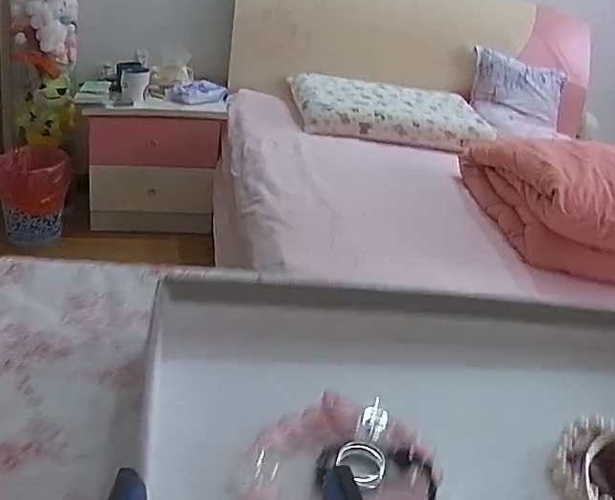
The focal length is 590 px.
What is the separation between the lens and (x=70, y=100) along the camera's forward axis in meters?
1.858

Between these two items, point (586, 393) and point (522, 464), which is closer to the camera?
point (522, 464)

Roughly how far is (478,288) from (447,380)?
2.768 ft

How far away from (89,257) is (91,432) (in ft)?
5.553

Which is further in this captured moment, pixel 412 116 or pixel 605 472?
pixel 412 116

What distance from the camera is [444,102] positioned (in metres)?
2.050

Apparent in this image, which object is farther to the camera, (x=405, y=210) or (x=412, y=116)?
(x=412, y=116)

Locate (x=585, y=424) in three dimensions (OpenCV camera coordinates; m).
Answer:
(0.150, 0.085, 0.275)

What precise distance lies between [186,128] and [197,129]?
3.7cm

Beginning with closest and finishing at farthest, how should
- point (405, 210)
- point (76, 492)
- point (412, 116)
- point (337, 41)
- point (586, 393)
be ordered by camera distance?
point (76, 492), point (586, 393), point (405, 210), point (412, 116), point (337, 41)

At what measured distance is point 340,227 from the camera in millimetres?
1230

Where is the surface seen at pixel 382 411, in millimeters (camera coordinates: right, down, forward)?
(37, 76, 270)

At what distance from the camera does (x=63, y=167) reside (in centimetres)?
178.9

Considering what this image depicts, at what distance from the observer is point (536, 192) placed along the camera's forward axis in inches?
48.93

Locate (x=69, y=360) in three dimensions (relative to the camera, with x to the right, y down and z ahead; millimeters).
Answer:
(-118, 53, 271)

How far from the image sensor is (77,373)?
26.4 cm

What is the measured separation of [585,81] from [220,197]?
1.686 meters

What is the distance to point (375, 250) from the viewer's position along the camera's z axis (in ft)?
3.806

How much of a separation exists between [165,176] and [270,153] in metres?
0.515

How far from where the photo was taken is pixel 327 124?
176.9cm

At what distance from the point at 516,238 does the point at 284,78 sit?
1151 mm

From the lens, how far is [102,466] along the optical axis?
21.5cm

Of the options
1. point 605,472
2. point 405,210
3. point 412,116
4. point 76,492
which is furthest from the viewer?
point 412,116
